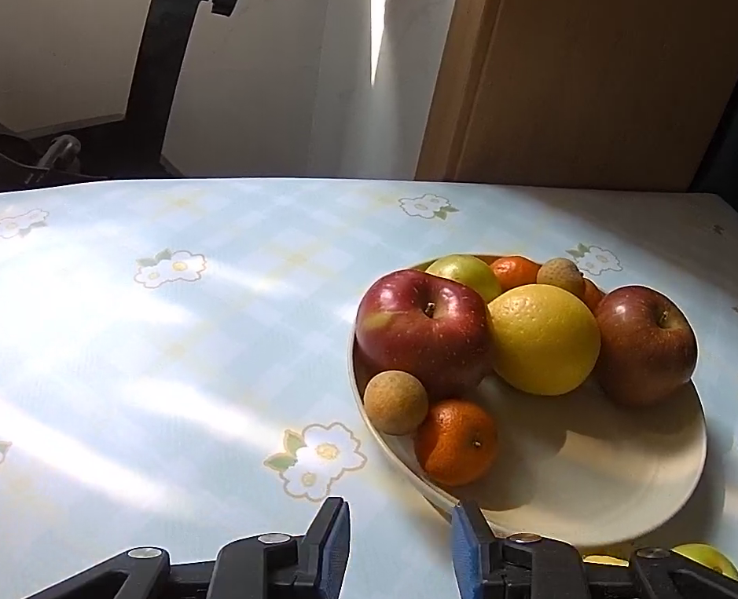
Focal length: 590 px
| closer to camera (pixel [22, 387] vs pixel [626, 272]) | pixel [22, 387] |
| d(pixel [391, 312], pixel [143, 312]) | 15.5 centimetres |
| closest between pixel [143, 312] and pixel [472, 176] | pixel [143, 312] |
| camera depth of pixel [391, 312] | 26.5 centimetres |
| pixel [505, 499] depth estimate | 25.9 centimetres |
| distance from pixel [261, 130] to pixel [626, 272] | 83.6 centimetres |
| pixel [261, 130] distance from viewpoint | 109.7 centimetres |
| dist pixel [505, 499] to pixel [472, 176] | 35.7 centimetres |
